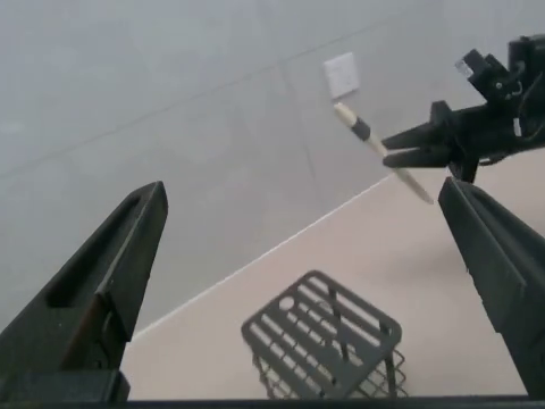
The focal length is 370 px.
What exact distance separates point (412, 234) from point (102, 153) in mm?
650

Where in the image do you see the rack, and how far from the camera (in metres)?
[321,339], 0.365 metres

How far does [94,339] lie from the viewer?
80 mm

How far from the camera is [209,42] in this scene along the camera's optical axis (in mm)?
699

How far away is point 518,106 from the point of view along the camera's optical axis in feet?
1.409

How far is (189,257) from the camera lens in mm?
766

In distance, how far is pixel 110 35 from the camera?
1.997ft

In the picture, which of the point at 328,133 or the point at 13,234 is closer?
the point at 13,234

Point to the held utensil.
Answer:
(362, 123)

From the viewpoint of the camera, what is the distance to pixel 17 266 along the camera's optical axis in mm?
597

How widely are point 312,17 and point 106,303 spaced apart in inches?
33.65

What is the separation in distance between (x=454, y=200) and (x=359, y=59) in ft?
2.896

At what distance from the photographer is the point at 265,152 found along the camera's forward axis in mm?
817

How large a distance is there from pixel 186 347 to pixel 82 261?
0.680 metres

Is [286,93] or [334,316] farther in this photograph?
[286,93]

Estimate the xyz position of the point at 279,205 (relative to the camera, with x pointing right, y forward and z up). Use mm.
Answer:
(17, 870, -1)

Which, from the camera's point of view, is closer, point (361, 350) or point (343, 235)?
point (361, 350)

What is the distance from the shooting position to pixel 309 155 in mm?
888

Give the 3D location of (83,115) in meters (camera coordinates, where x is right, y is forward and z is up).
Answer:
(-0.307, 0.608, 0.145)
